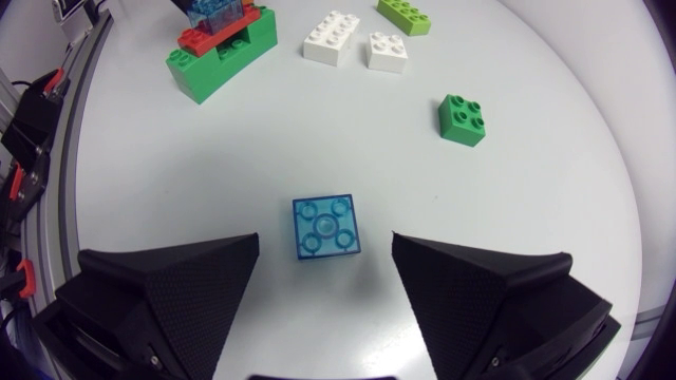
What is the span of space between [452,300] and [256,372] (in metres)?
0.115

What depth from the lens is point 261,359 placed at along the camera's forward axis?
0.103 metres

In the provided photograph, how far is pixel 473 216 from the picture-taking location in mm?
145

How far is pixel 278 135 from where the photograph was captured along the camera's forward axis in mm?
159

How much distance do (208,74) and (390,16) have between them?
0.210 m

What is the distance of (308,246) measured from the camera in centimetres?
11.4

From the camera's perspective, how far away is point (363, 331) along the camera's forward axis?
11.4 cm

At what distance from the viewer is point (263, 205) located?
0.140m

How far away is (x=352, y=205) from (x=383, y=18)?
23.7cm

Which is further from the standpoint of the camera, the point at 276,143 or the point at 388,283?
the point at 276,143

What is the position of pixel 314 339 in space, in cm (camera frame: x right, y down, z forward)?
(-0.8, 8.9, 11.1)

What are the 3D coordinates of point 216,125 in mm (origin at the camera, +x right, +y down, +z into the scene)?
(-83, -39, 160)

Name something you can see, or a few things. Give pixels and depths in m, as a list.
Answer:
- loose blue brick (324,226): 0.119 m
- lime brick (405,14): 0.212 m
- dark green brick (464,117): 0.154 m

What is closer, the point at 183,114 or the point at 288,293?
the point at 288,293

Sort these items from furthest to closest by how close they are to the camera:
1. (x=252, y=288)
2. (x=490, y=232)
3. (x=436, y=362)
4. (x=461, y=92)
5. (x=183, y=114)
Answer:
(x=461, y=92)
(x=183, y=114)
(x=490, y=232)
(x=252, y=288)
(x=436, y=362)

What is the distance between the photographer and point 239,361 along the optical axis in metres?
0.101

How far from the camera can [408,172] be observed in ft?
0.507

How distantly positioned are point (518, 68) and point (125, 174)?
46.4cm
